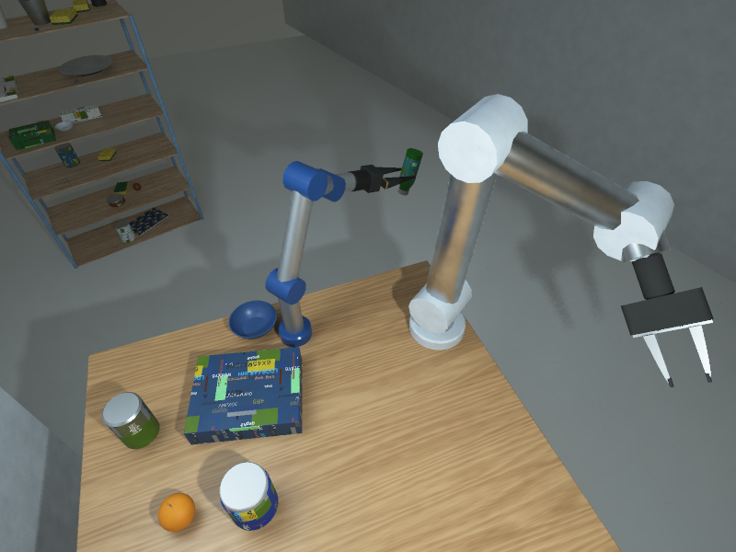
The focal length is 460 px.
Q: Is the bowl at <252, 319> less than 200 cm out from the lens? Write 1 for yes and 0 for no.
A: 1
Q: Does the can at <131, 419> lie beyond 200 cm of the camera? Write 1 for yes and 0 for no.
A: 0
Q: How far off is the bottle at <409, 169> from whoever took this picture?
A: approximately 123.7 cm
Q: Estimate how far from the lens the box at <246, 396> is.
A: approximately 97.0 cm
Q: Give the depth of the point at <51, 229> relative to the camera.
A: approximately 227.9 cm
